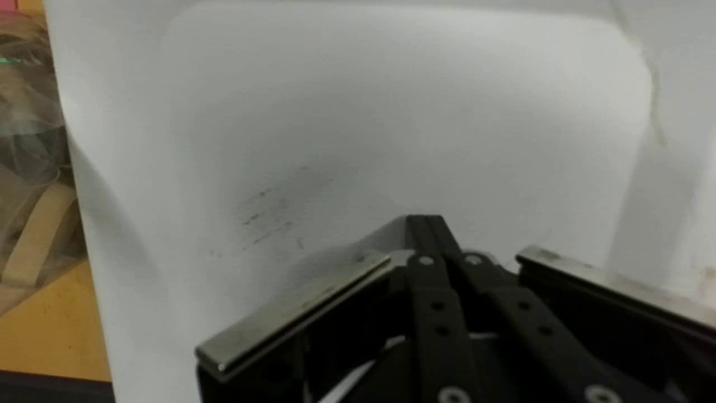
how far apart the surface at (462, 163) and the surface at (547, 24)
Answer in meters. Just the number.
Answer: 0.057
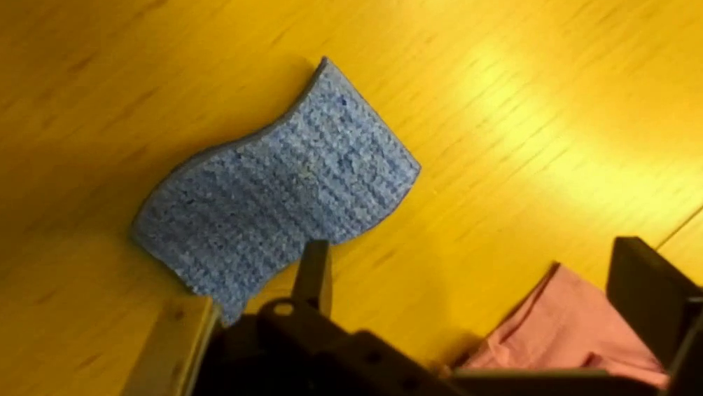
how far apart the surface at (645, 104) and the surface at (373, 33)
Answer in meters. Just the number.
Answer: 0.144
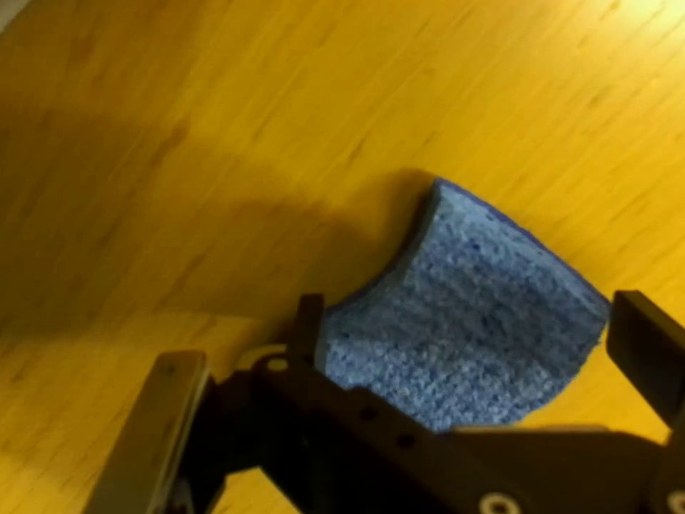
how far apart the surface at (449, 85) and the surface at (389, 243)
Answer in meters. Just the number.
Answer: 0.050
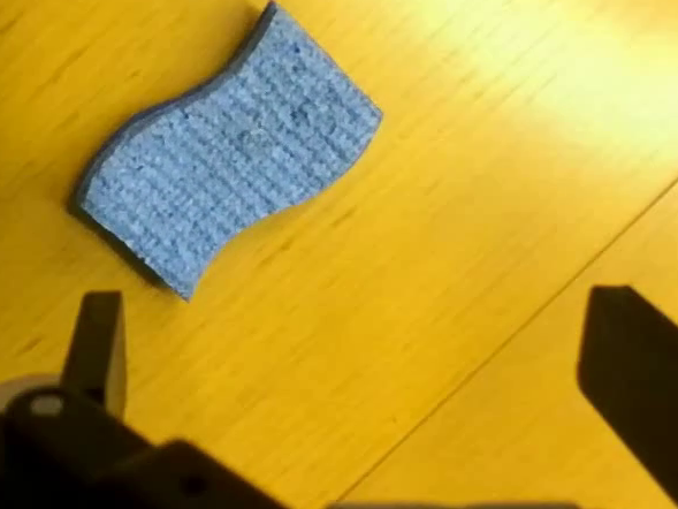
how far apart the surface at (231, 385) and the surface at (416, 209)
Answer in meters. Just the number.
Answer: 0.112
